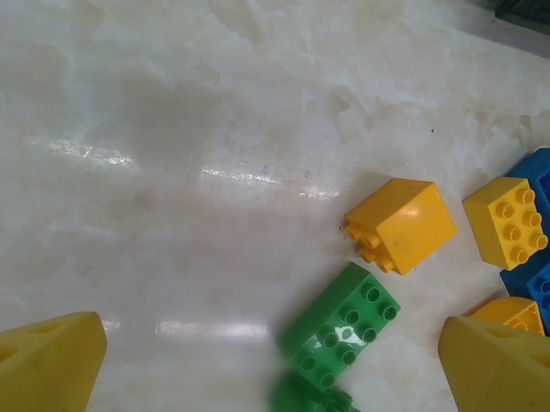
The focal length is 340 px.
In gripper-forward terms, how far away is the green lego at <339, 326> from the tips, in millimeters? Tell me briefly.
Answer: 62 mm forward.
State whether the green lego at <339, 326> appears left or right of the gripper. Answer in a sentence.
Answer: I'd say right.
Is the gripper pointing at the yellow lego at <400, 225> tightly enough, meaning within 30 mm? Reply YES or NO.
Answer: NO.
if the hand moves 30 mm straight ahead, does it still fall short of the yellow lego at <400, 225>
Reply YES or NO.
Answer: YES.
